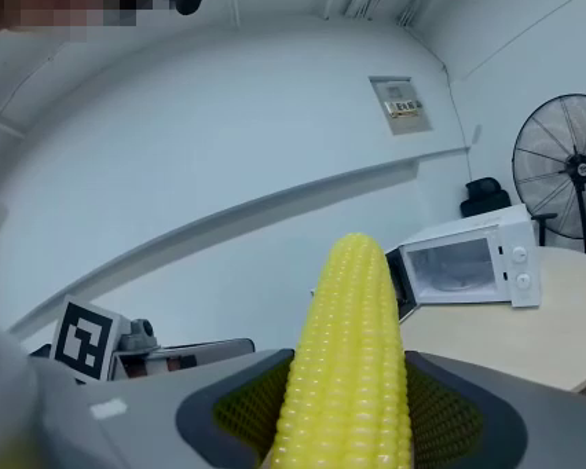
1. Which is nearer in depth, the surface at (290, 363) or the surface at (315, 228)?
the surface at (290, 363)
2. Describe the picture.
A gripper holds a yellow ear of corn in a white-walled room, with an open white microwave on a table and a black fan to the right.
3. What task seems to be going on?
Moving an ear of corn, perhaps to the microwave
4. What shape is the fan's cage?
Round
5. depth of the corn located at (348, 388)
2.4 inches
